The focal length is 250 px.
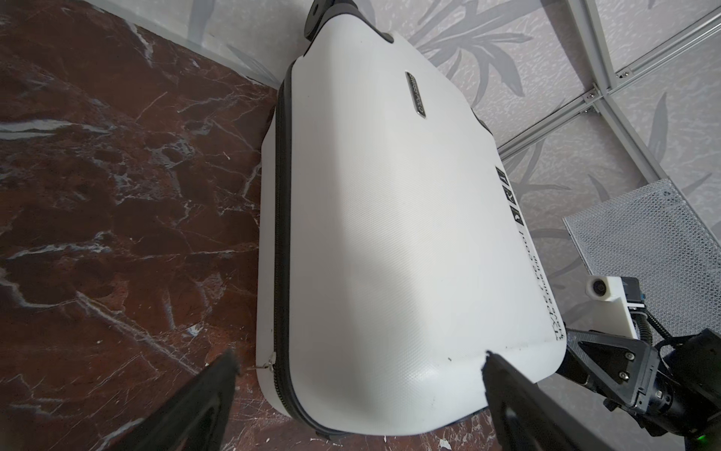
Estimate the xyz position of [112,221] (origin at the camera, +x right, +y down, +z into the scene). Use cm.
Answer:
(-23.5, -0.3, 24.0)

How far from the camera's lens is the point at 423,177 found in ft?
0.64

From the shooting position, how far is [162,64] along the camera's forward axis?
330 millimetres

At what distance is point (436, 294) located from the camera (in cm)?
15.5

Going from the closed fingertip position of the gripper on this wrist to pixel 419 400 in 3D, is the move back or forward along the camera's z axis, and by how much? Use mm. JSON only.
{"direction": "forward", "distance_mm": 42}

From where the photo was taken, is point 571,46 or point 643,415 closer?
point 643,415

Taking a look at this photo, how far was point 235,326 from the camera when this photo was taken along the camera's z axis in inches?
10.61

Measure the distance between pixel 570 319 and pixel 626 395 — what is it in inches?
18.81

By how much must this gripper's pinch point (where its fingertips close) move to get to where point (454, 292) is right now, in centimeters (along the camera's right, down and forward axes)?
(6.2, -0.9, 7.1)

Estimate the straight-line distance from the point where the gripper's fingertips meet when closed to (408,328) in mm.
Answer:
55

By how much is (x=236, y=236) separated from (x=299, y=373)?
0.19 meters

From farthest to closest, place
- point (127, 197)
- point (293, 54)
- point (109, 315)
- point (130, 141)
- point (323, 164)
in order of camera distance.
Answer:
1. point (293, 54)
2. point (130, 141)
3. point (127, 197)
4. point (109, 315)
5. point (323, 164)

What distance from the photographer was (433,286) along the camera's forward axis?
0.16 m

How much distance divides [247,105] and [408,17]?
0.986 feet

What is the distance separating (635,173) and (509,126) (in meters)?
0.30

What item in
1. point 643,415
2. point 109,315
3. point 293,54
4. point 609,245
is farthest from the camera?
point 609,245

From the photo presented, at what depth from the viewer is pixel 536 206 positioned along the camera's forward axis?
73.8cm

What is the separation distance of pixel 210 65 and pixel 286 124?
0.25m

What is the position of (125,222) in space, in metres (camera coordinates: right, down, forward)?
(-0.227, -0.002, 0.246)

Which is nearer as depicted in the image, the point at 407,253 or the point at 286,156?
the point at 407,253

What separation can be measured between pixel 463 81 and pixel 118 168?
0.62 m

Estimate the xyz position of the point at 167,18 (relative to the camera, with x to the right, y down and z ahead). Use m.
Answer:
(-0.276, -0.276, 0.363)

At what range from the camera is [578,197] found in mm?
668

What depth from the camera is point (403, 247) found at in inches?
6.11

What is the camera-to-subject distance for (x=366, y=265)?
150mm

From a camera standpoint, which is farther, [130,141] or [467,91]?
[467,91]

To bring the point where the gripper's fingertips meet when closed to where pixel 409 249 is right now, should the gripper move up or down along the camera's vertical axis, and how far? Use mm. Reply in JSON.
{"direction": "up", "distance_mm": 37}
